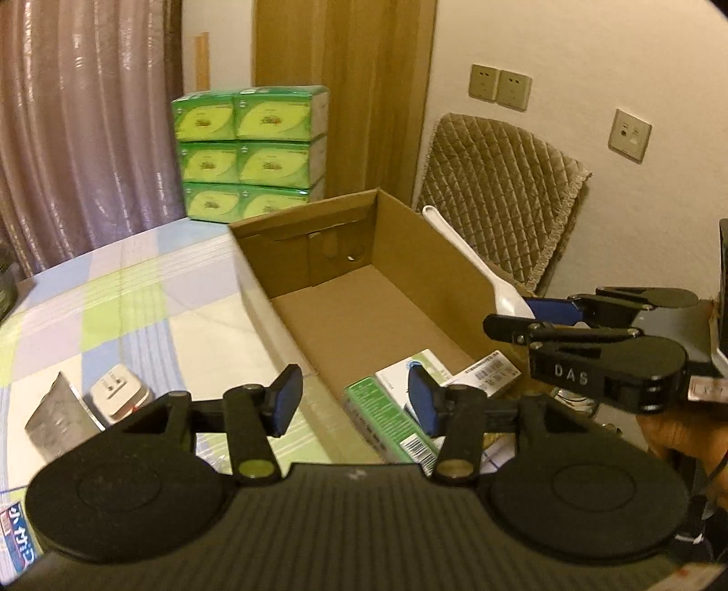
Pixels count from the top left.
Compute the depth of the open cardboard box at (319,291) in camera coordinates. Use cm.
It's roughly 47.5 cm from the lens.

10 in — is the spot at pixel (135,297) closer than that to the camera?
No.

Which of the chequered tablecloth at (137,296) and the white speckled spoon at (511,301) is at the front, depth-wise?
The white speckled spoon.

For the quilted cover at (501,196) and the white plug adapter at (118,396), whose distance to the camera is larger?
The quilted cover is more distant.

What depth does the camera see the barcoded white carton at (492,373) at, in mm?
Somewhere near 313 mm.

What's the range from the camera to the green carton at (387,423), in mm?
That's 266 mm.

